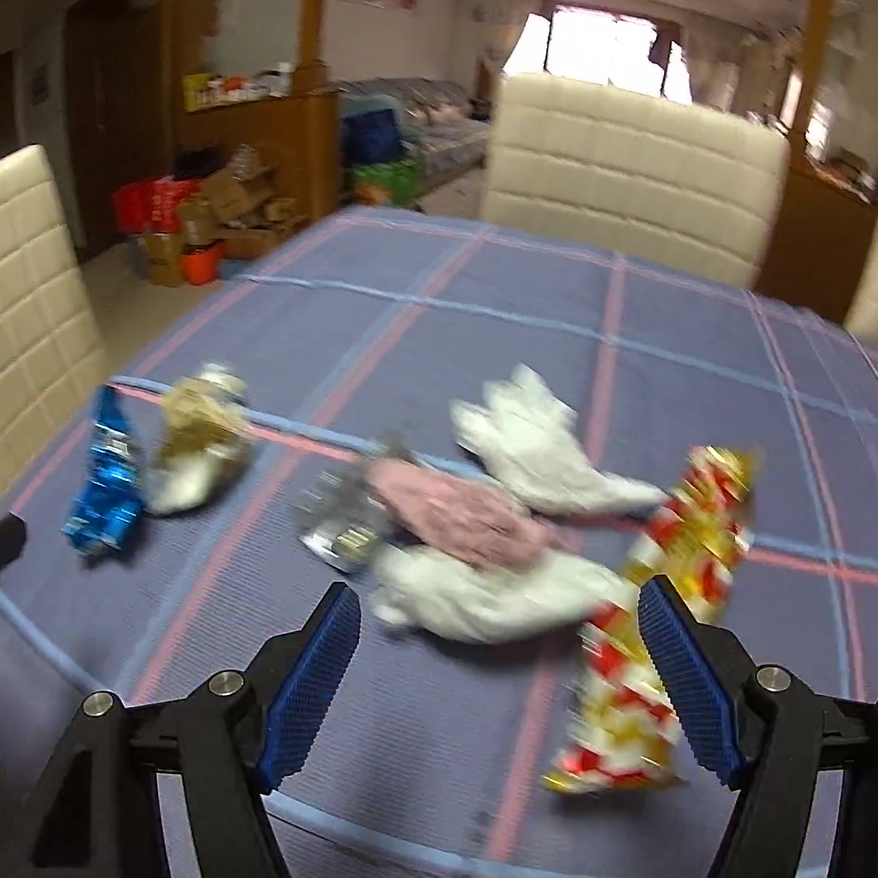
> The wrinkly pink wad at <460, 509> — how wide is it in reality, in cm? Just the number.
2.8
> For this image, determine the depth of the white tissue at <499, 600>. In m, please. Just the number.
0.158
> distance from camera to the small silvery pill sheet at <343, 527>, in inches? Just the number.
7.9
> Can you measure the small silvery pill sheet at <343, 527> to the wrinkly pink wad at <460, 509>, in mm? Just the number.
63
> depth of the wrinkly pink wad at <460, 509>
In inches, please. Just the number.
6.7
